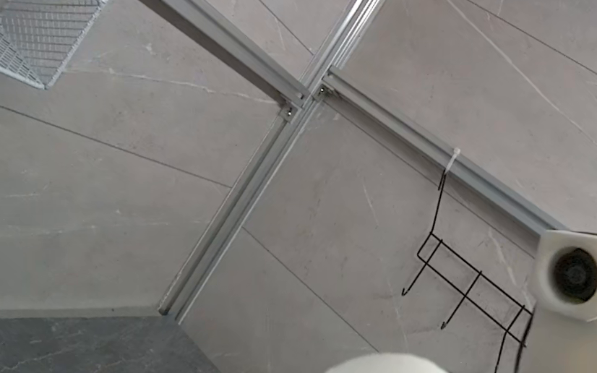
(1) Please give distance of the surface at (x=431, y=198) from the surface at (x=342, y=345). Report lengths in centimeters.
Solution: 26.2
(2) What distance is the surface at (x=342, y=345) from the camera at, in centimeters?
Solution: 76.1
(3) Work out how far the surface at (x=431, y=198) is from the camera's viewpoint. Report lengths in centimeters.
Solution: 73.4
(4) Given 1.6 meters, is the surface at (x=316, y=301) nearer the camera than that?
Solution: Yes.
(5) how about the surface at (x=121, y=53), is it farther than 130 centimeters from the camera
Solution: No.
